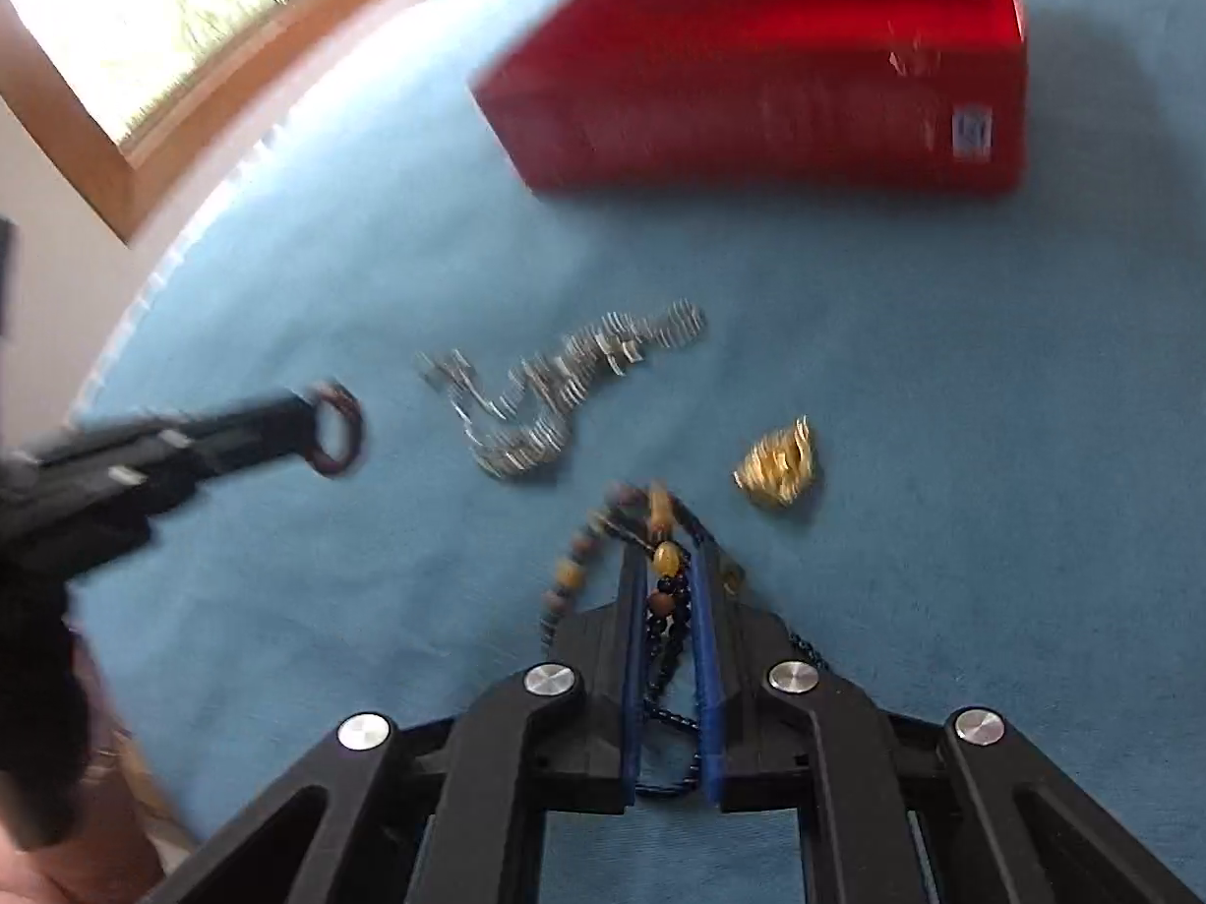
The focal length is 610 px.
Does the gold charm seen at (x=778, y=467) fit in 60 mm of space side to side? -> yes
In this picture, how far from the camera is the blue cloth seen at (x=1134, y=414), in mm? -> 142 mm
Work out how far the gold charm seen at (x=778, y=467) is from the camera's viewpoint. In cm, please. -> 17.1 cm
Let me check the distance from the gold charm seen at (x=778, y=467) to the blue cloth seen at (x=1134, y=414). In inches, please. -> 4.5 in
